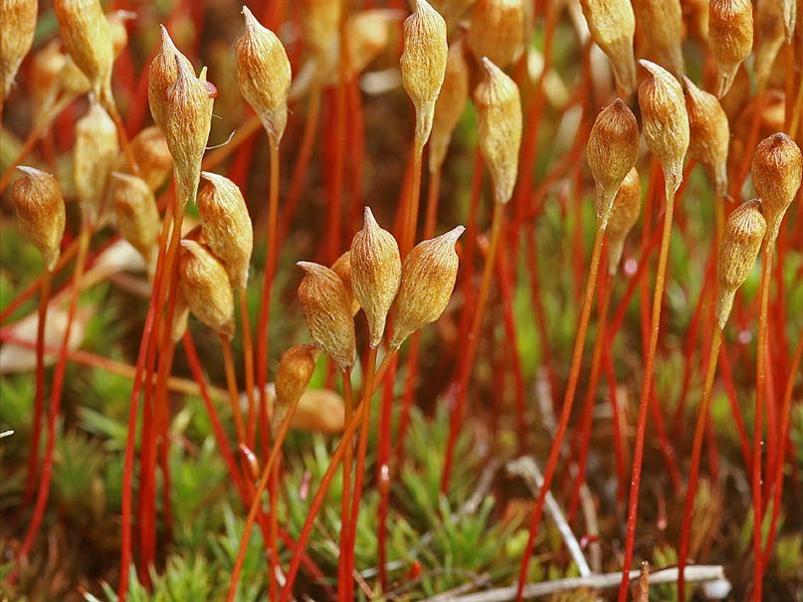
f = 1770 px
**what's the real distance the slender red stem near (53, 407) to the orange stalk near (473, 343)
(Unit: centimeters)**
2.1 centimeters

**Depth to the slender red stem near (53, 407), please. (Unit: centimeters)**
8.7 centimeters

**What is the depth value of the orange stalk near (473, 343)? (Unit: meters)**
0.089 meters

